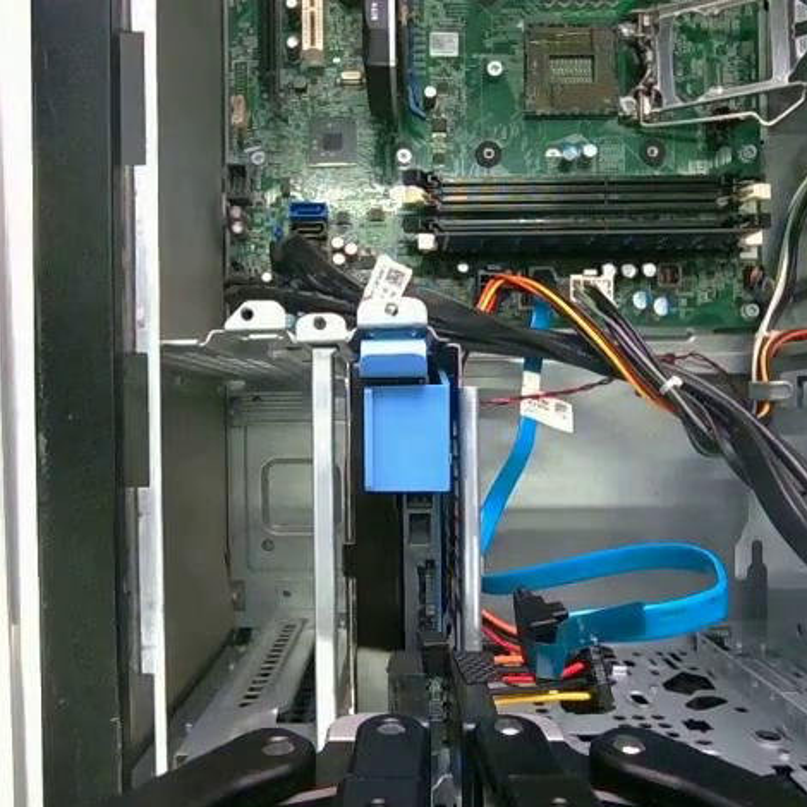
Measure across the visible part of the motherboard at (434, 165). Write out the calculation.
Physical span: about 24.1 cm
Opposite edges: (227, 165), (761, 165)
Span in pixels = 761 - 227 = 534 px
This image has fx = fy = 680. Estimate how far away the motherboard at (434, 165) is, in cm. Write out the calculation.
Depth = focal length * physical span / span in pixels = 680 * 24.1 / 534 = 30.7 cm
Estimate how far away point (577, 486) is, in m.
0.327
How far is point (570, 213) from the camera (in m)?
0.303
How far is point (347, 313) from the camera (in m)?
0.251
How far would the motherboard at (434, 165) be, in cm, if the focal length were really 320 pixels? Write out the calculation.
Depth = focal length * physical span / span in pixels = 320 * 24.1 / 534 = 14.4 cm
